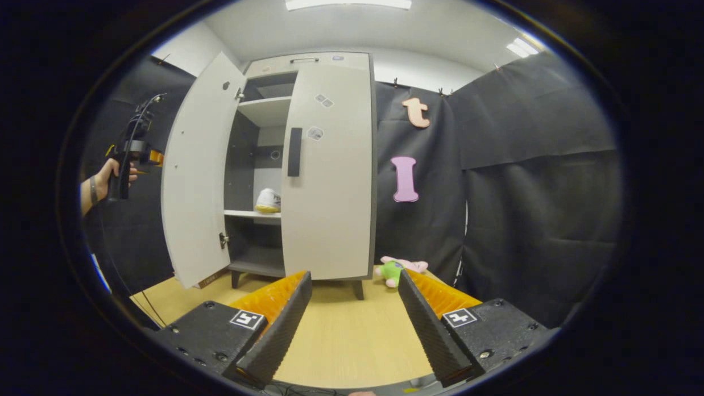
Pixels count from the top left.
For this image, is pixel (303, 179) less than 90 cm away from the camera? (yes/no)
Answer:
yes
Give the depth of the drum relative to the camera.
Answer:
I can't spot any drum.
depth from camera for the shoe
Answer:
The distance from the camera to the shoe is 51.9 cm.
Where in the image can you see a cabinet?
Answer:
(302, 164)
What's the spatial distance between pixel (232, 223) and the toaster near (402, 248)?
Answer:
I don't see the toaster anywhere in the frame.
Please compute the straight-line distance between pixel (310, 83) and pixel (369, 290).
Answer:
The distance of pixel (310, 83) from pixel (369, 290) is about 87.4 cm.
